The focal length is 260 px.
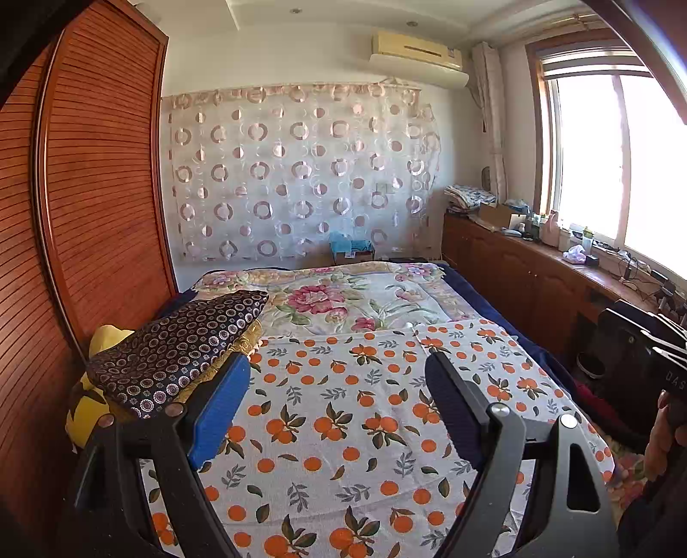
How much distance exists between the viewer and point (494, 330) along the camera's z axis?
0.522 meters

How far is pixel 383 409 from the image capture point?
14.15 inches

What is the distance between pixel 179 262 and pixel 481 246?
2.379m

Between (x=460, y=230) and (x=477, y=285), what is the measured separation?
18.42 inches

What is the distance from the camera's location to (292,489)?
24.2 cm

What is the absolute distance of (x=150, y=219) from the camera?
876 mm

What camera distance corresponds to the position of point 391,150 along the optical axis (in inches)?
73.13

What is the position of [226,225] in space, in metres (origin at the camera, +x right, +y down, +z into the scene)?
(-0.842, -0.495, 1.907)

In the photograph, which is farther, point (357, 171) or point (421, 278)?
point (357, 171)

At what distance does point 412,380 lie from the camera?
1.357 feet

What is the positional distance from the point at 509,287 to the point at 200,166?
2.359 metres

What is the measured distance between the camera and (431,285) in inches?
52.58

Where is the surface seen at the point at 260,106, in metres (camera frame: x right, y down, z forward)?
(-0.553, -1.353, 1.574)

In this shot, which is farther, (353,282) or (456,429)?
(353,282)

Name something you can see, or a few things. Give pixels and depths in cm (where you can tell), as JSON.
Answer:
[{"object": "wooden wardrobe", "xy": [86, 215]}, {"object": "wooden cabinet", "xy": [537, 279], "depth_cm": 125.5}, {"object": "curtain", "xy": [301, 172], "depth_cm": 184.5}, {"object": "yellow plush toy", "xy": [92, 404]}, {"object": "floral quilt", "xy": [344, 301], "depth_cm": 117.4}, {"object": "orange-print sheet", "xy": [344, 429], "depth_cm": 32.9}]

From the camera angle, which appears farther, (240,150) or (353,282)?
(240,150)

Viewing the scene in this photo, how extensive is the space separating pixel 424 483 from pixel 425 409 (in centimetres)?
12.5

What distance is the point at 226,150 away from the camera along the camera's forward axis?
167.0 centimetres
